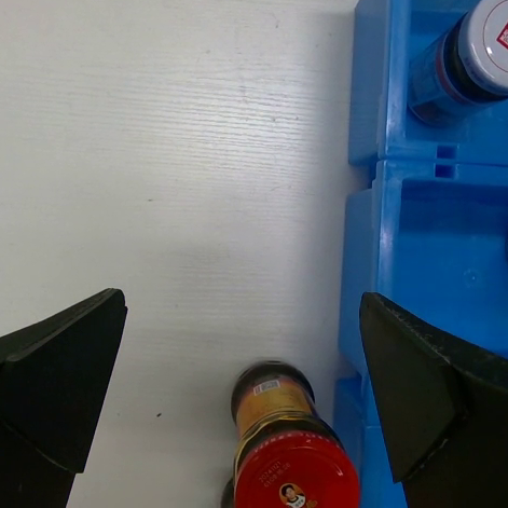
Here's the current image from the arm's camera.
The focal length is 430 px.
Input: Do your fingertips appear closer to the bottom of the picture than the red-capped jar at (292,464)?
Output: no
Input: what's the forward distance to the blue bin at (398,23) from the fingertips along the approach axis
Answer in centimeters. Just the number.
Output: 16.0
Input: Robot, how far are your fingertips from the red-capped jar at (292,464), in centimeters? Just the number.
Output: 11.5
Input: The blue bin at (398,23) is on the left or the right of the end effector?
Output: right
